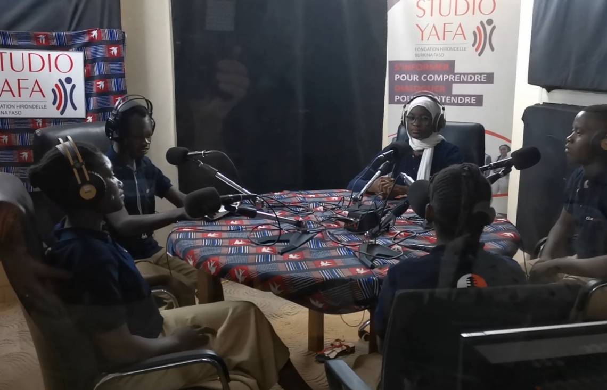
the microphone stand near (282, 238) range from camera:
3.24 m
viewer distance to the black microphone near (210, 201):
2.86 m
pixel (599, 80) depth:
2.98 m
